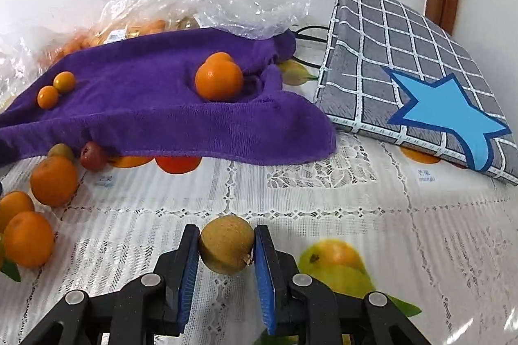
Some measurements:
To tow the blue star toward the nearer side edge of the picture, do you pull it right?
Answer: Yes.
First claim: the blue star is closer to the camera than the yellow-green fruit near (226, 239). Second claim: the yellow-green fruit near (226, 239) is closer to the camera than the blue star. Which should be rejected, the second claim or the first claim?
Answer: The first claim.
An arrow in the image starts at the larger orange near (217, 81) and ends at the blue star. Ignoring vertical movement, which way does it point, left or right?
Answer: Right.
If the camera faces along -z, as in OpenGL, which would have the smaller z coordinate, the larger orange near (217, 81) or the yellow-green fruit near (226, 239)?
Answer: The larger orange.
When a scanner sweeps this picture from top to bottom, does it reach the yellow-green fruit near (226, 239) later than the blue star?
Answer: Yes.
